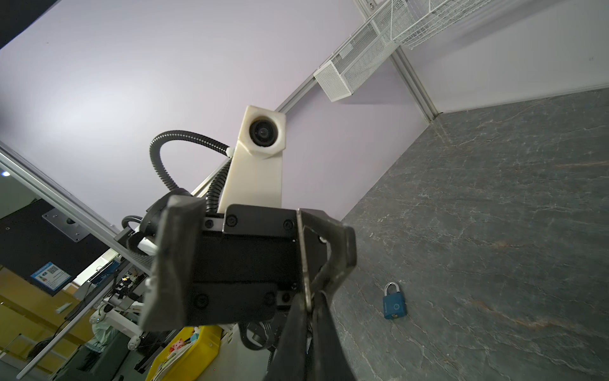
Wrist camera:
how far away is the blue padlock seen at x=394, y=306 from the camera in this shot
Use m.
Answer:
0.380 m
